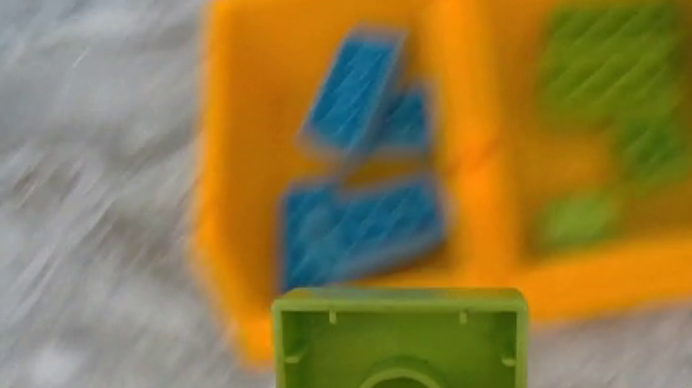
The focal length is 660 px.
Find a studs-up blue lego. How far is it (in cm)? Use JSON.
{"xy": [345, 233], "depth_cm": 29.8}
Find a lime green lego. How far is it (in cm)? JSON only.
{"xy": [400, 382], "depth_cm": 7.9}
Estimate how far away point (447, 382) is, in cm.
7.9
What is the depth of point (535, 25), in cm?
34.7
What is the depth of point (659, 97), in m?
0.306
